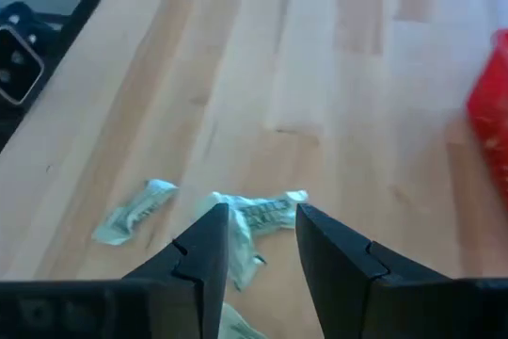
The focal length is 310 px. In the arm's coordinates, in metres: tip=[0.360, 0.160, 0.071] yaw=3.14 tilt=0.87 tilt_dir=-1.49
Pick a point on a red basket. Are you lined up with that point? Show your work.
Red basket: pixel (503, 103)
Going straight down, the gripper lands at: (271, 265)
Gap right in the picture: about 0.143 m
Gap up in the picture: about 0.085 m
Picture right, in the arm's axes = (cos(yaw), sin(yaw)) = (cos(3.14), sin(3.14)) = (-1.000, 0.002)
Picture up, in the arm's axes = (-sin(yaw), cos(yaw)) = (-0.002, -1.000)
Move = gap right * picture right + gap up * picture up = 0.143 * (-1.000, 0.002) + 0.085 * (-0.002, -1.000) = (-0.143, -0.085) m
New position = tip + move = (0.360, 0.160) + (-0.143, -0.085) = (0.217, 0.075) m
Length of the move = sqrt((-0.143)^2 + (-0.085)^2) = 0.166 m
Lined up (within 0.02 m)? 0.166 >= 0.02, so no
